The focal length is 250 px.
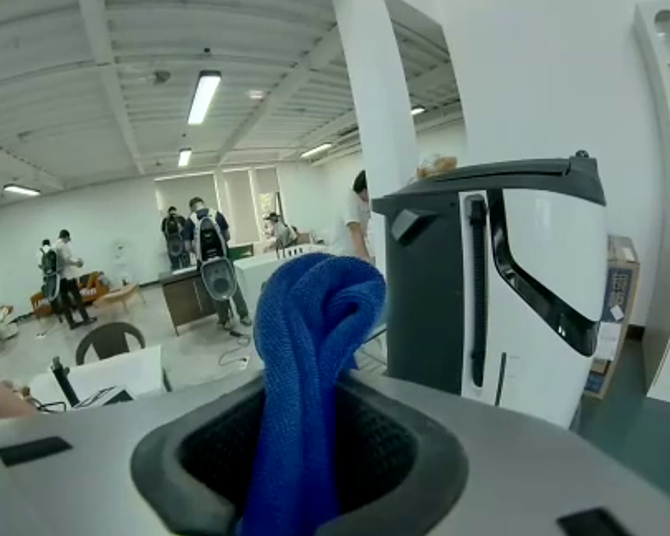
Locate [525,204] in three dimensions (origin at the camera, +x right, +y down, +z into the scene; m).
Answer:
(0.446, -0.138, 0.504)

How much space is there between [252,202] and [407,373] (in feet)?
14.462

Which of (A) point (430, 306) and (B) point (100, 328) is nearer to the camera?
(A) point (430, 306)

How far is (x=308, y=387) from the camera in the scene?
8.9 cm

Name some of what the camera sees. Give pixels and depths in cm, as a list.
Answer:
- cloth [301, 374]: 9.0 cm

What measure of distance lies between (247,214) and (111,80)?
3320mm

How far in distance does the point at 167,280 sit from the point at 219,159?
281.9 centimetres

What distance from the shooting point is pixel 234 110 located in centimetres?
293.7

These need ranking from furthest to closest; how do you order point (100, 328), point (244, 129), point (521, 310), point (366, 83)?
point (244, 129) → point (100, 328) → point (366, 83) → point (521, 310)

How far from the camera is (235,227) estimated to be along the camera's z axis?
453.6cm

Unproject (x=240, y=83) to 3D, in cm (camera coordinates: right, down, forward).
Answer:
(-105.5, -213.8, 231.3)

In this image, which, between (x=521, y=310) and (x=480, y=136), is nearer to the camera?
(x=521, y=310)

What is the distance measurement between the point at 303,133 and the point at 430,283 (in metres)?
4.430

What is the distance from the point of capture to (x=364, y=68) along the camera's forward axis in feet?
3.759

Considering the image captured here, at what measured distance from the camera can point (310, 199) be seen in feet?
16.140

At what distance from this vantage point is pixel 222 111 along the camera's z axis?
2887 millimetres

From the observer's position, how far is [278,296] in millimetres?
100

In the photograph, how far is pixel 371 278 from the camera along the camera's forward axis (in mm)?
110
